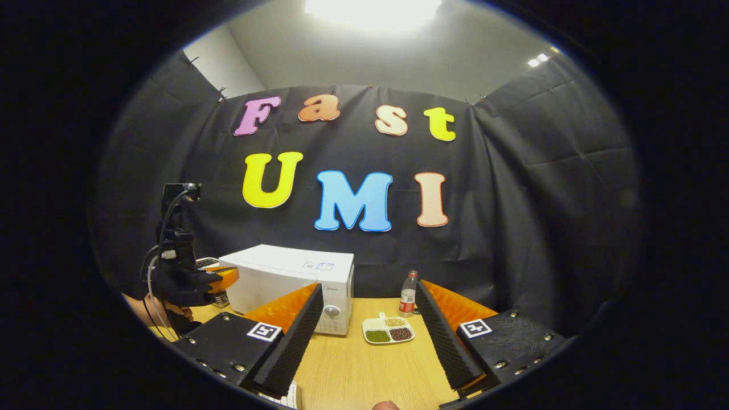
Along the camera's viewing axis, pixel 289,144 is 82 cm out.
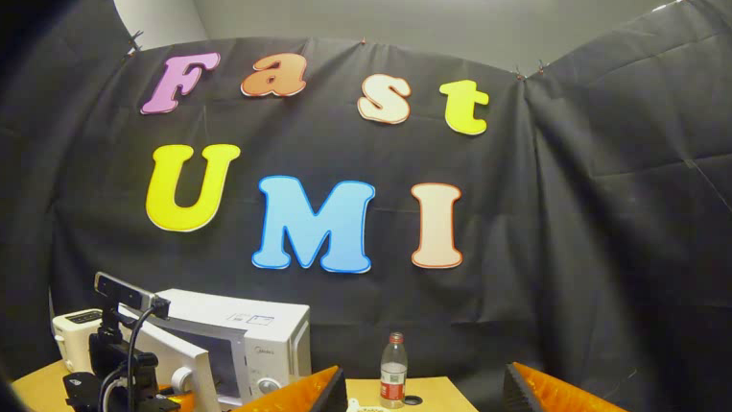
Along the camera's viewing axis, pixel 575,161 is 78 cm out.
